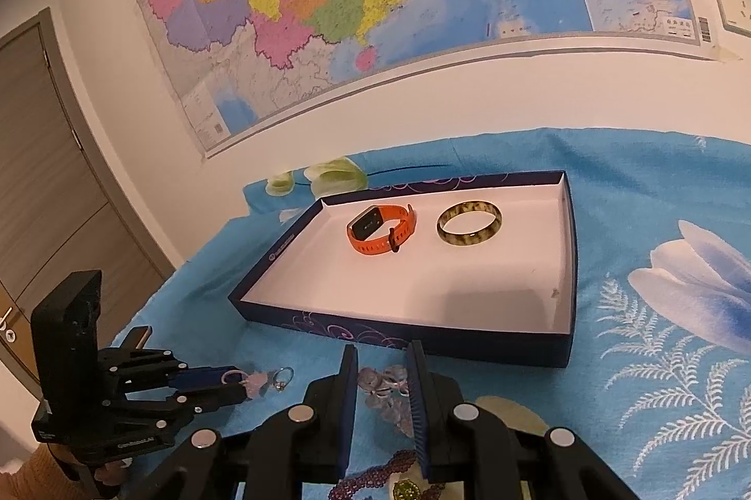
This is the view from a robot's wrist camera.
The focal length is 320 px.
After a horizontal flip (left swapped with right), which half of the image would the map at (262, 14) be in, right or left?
Right
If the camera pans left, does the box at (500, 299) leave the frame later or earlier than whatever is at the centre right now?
Earlier
